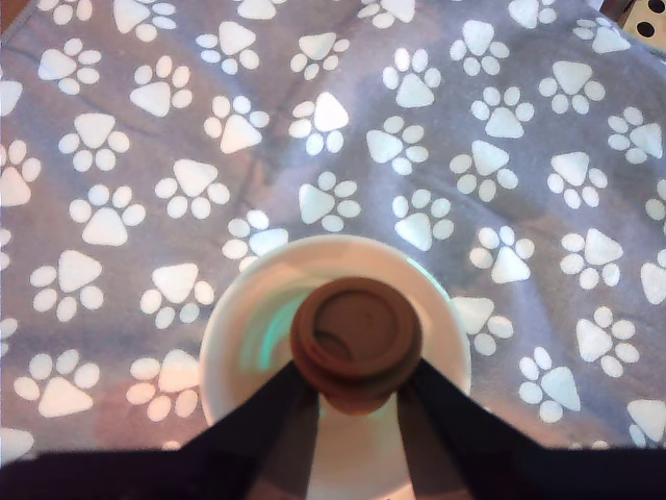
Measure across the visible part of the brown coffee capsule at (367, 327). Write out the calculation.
True span ~ 2.7 cm
Endpoints: (312, 385), (400, 293)
Apparent span = sqrt((400 - 312)**2 + (385 - 293)**2) = 127 px
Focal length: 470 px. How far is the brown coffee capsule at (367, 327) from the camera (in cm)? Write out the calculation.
Depth = focal length * true span / apparent span = 470 * 2.7 / 127 = 10.0 cm
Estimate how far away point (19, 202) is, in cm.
22.6
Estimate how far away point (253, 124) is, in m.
0.241
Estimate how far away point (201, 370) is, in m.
0.144
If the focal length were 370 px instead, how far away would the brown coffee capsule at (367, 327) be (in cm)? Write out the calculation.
Depth = focal length * true span / apparent span = 370 * 2.7 / 127 = 7.9 cm
